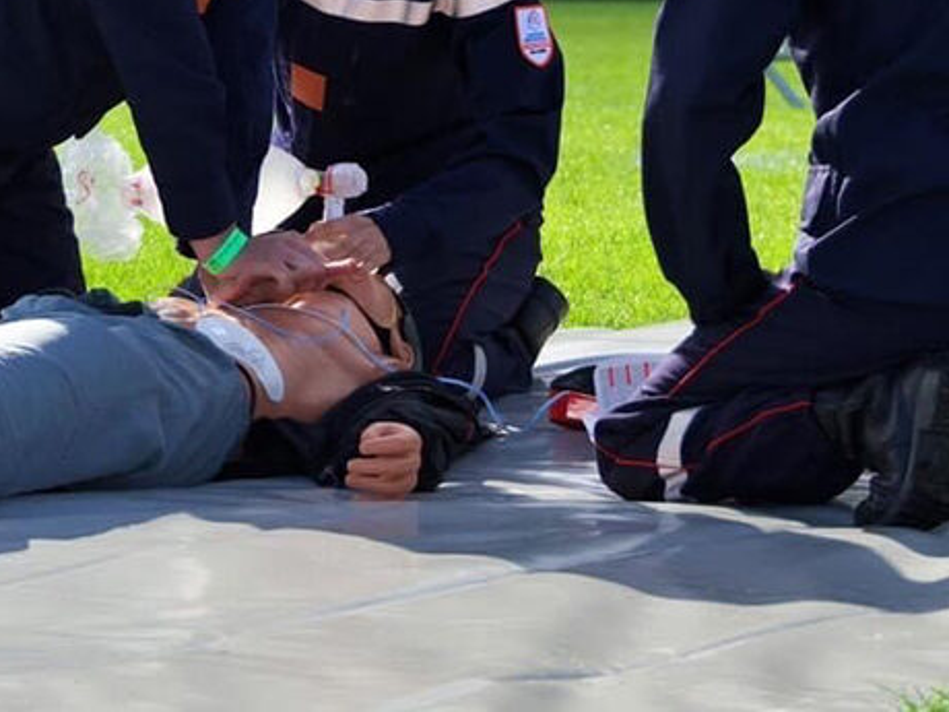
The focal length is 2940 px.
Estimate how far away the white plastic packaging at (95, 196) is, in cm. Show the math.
Opposite edges: (91, 130), (117, 263)
Actual size ~ 29.3 cm
Size in pixels = sqrt((117 - 91)**2 + (263 - 130)**2) = 136 px
Distance = focal length * actual size / size in pixels = 2940 * 29.3 / 136 = 633.4 cm
